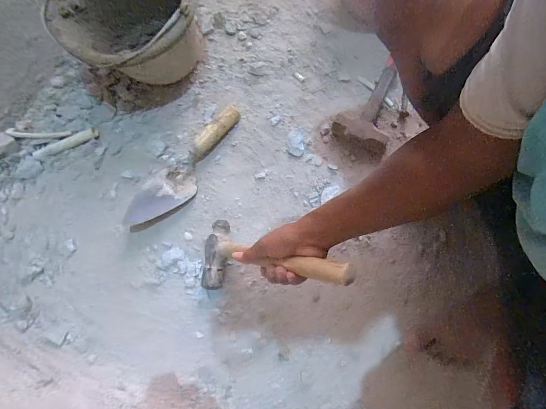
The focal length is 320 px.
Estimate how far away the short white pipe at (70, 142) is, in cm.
64.5
